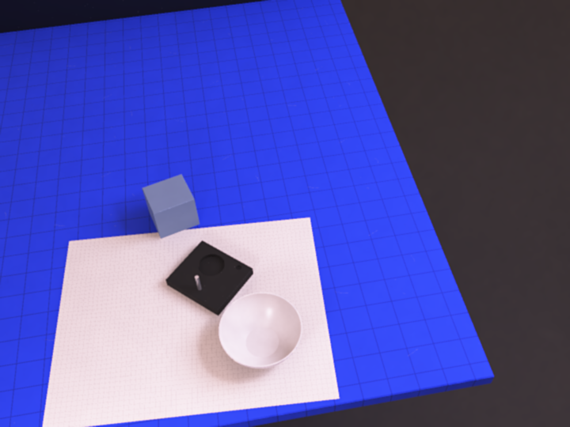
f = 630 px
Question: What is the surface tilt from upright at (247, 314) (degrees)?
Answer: 44 degrees

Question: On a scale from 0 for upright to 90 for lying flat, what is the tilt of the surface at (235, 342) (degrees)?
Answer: 48 degrees

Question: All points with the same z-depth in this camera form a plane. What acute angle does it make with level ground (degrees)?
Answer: 39 degrees

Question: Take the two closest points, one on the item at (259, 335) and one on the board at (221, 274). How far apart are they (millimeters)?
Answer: 36 mm

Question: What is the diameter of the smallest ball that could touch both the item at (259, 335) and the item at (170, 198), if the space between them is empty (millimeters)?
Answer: 221 mm

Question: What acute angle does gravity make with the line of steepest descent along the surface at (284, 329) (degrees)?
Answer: 49 degrees

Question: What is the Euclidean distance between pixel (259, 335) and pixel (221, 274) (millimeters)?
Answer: 136 mm

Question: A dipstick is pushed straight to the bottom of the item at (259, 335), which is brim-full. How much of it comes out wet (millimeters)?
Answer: 49 mm

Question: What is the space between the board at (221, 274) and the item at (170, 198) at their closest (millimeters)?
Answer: 52 mm

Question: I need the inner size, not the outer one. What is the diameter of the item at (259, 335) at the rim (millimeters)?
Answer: 134 mm

